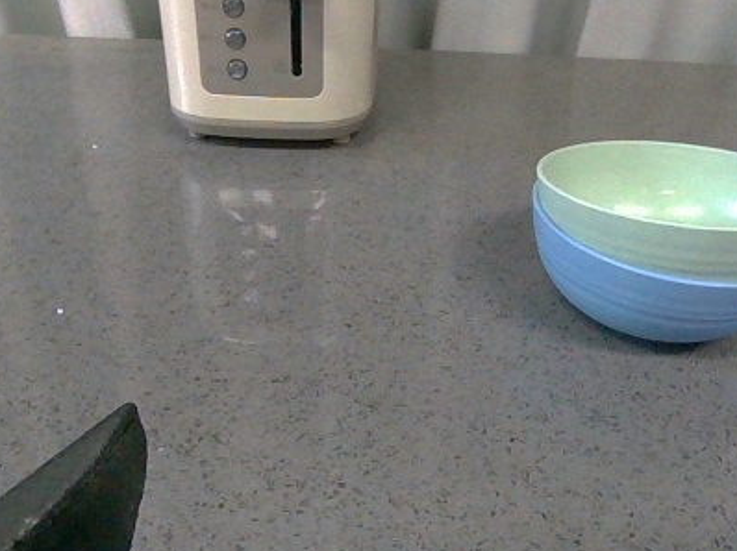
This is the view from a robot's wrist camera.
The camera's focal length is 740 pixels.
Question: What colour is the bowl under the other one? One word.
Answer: Blue

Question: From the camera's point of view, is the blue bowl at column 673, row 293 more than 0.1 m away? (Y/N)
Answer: Y

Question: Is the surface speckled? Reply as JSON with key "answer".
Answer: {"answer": "yes"}

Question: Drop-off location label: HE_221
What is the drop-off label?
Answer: The drop-off label is HE_221.

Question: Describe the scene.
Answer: A cream toaster with a grey panel stands at the back of a speckled grey countertop. On the right, a pale green bowl is nested in a blue bowl. A dark gripper part shows at the bottom left.

